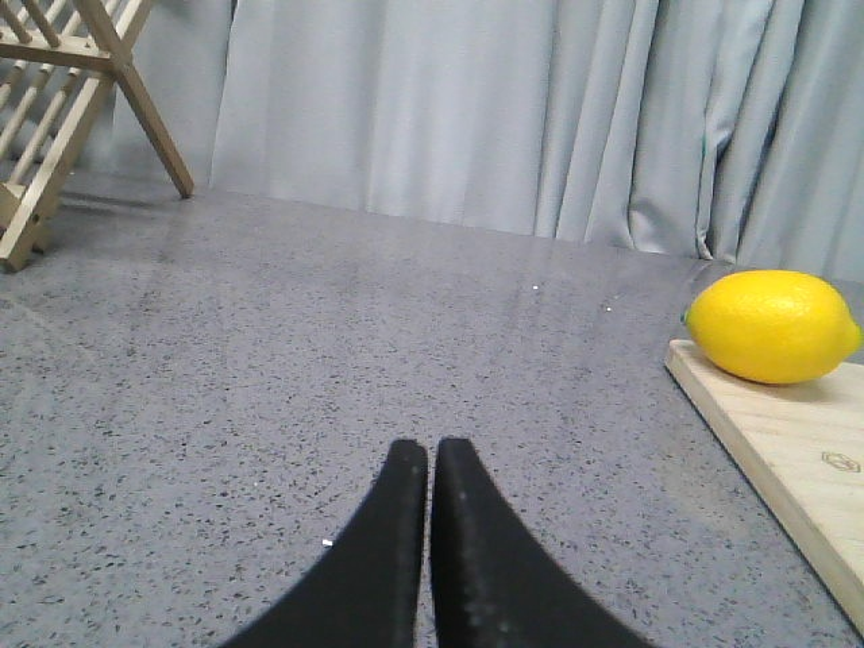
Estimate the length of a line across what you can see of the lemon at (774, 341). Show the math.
Real span ≈ 6.4 cm
Opposite edges: (774, 270), (774, 382)
Span in the image = 382 - 270 = 112 px
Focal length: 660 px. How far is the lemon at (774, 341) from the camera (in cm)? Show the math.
Distance from the camera = focal length × real span / span in the image = 660 × 6.4 / 112 = 37.7 cm
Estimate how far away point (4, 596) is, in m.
0.21
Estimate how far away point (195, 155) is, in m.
0.76
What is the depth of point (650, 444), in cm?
34.6
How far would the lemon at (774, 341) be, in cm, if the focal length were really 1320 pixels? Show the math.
Distance from the camera = focal length × real span / span in the image = 1320 × 6.4 / 112 = 75.4 cm
